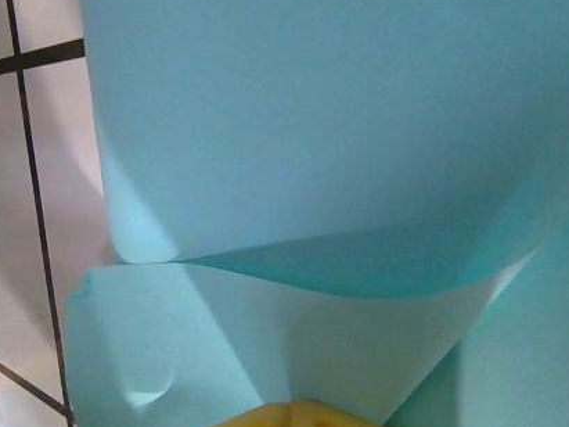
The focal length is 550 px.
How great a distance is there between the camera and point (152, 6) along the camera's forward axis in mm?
100

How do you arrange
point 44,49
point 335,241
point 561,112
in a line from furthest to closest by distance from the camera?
point 44,49
point 335,241
point 561,112

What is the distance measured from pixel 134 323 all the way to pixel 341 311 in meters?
0.051

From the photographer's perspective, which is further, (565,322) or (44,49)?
(44,49)

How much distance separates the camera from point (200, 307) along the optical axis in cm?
10.2

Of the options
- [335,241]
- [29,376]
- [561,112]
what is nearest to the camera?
[561,112]

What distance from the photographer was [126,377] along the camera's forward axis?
117 millimetres

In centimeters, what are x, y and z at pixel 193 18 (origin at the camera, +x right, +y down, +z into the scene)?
(-1.6, -3.3, 9.4)

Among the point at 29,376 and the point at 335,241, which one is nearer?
the point at 335,241

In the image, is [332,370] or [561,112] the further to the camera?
[332,370]

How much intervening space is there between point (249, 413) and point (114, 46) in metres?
0.075

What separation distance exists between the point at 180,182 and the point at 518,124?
61 millimetres

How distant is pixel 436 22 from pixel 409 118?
0.039ft

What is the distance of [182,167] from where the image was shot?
10.1 centimetres

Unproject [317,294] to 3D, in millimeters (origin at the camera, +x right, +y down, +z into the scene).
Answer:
(5, 13, 85)

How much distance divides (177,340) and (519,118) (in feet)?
0.244

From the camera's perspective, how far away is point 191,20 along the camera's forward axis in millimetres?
94

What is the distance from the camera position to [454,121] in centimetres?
6.7

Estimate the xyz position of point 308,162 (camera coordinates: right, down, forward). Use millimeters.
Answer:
(4, -8, 82)

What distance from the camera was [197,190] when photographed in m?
0.100

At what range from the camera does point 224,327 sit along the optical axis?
0.325 ft

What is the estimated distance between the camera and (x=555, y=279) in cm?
6.2
